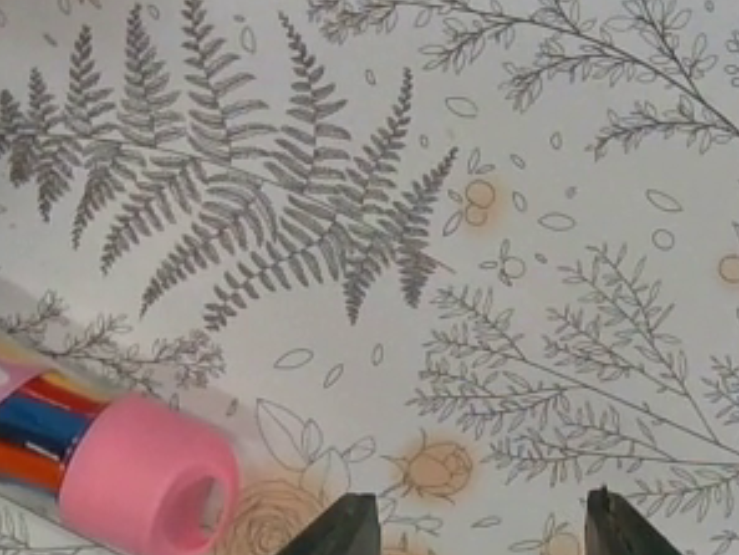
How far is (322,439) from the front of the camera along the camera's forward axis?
11.90 inches

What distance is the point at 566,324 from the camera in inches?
11.41

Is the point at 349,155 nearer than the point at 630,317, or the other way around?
the point at 630,317

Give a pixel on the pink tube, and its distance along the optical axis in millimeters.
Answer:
(16, 431), 279 millimeters

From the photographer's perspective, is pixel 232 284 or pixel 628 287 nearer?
pixel 628 287

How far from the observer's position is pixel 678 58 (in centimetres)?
29.0

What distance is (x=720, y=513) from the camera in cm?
27.5

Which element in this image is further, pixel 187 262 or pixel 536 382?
pixel 187 262

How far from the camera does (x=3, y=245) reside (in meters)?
0.329

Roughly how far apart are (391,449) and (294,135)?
101mm

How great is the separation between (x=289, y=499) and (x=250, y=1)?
0.506 feet

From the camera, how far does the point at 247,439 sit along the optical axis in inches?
12.09

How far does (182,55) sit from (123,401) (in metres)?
0.111

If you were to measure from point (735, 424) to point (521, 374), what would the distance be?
6.5cm

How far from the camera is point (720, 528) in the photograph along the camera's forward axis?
0.275m

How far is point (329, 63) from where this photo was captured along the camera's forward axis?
312 millimetres

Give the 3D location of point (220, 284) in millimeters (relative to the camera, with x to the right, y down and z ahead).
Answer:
(-46, 3, 313)

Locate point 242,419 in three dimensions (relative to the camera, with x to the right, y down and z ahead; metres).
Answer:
(-0.039, 0.044, 0.308)
